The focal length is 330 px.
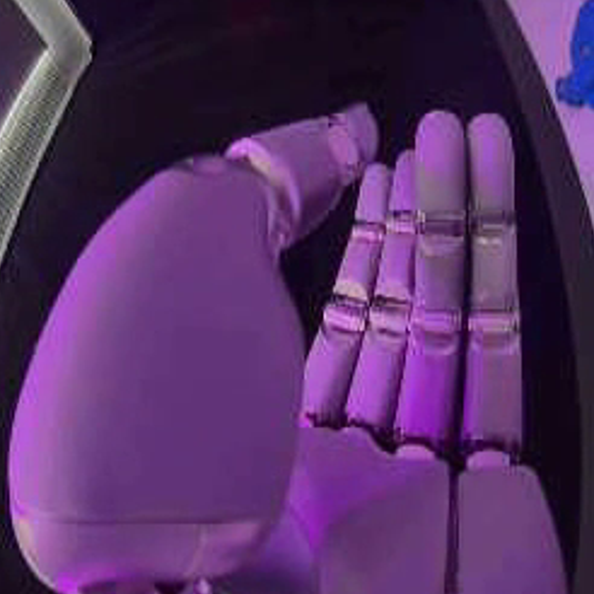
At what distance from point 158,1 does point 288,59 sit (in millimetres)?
1027

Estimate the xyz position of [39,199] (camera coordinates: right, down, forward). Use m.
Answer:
(-1.010, -0.275, 1.009)

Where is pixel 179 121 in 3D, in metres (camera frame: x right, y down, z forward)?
(-0.360, -0.425, 0.896)

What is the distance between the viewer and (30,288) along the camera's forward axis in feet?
2.85

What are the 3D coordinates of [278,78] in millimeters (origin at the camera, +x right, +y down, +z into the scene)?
(-48, -494, 835)

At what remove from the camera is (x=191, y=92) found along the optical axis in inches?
36.60

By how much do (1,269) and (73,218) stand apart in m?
0.43

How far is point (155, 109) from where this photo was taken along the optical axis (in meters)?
0.95

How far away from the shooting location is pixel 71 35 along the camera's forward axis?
118.2 cm

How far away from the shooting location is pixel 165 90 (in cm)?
97.5

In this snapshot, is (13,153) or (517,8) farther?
(13,153)

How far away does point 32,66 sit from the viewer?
40.55 inches

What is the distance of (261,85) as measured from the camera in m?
0.85

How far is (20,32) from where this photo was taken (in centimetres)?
94.8

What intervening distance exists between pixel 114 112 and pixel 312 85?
789 mm

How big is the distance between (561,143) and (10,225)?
5.154 feet

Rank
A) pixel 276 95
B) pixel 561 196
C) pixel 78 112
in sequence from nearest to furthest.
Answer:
pixel 561 196
pixel 276 95
pixel 78 112

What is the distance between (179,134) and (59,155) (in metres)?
0.67

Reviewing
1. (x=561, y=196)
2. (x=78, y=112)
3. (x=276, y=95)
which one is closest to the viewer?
(x=561, y=196)

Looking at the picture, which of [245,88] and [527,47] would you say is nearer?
[527,47]

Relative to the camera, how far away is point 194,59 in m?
0.99

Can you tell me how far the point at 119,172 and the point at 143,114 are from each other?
0.20 metres
